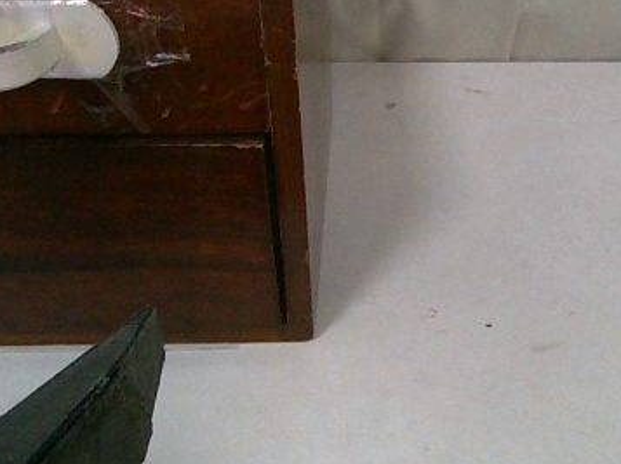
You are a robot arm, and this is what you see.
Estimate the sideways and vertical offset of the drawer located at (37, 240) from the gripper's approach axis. left 15.5 cm / down 10.6 cm
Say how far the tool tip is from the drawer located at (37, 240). 25.2 cm
